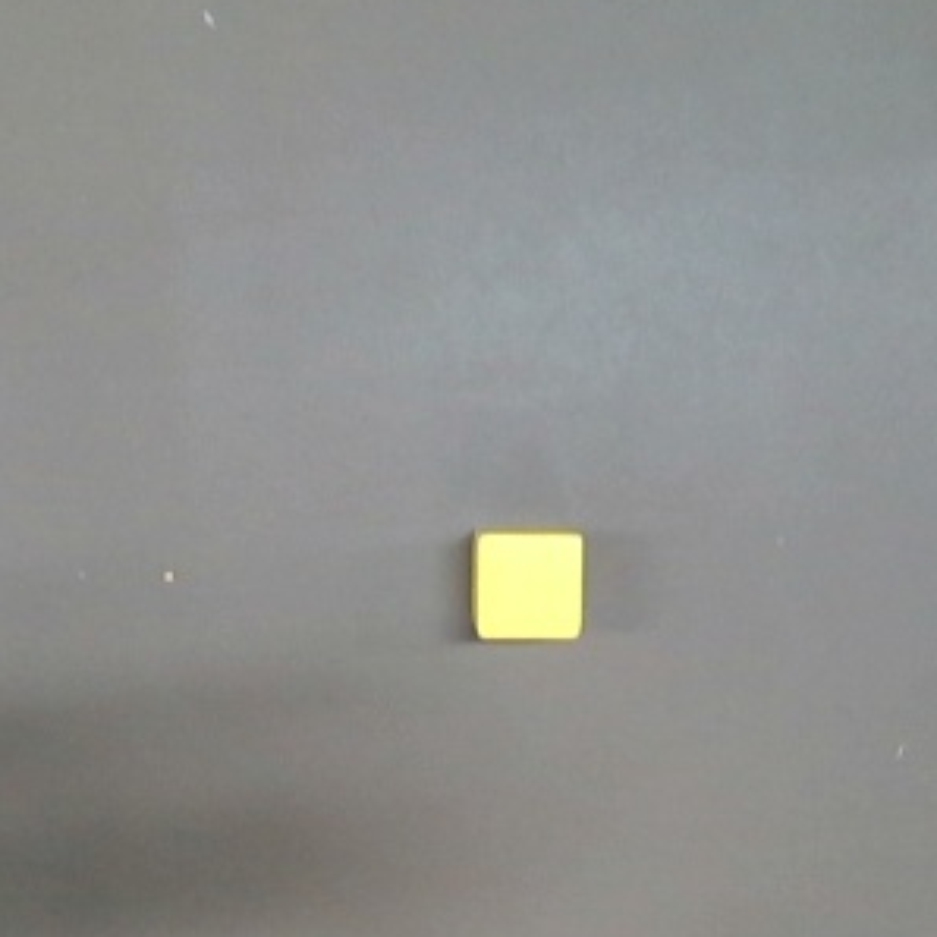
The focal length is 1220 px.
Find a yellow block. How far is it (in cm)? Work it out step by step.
Position in the image: (526, 567)
Endpoints: (473, 584), (583, 584)
Apparent size = 583 - 473 = 110 px
True size ≈ 5.3 cm
Depth = focal length * true size / apparent size = 1220 * 5.3 / 110 = 58.8 cm
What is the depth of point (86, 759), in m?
0.64
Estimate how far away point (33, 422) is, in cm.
61.9
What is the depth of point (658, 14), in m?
0.59
